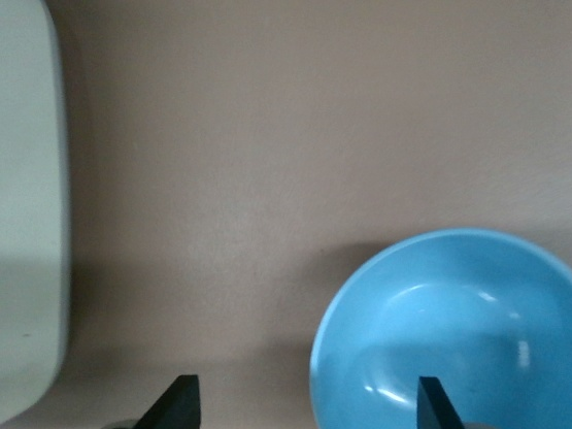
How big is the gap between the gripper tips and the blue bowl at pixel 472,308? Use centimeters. 10.7
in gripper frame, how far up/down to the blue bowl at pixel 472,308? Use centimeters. up 2.6
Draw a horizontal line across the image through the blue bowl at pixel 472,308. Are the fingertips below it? yes
